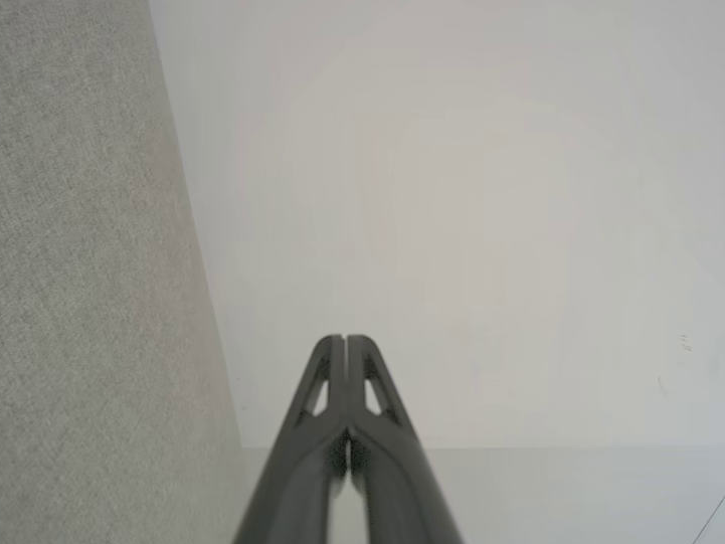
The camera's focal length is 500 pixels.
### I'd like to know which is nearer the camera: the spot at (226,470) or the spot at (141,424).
the spot at (141,424)

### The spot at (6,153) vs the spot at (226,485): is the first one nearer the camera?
yes

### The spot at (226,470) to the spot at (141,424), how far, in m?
0.216 m

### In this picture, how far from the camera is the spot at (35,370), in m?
0.201 m

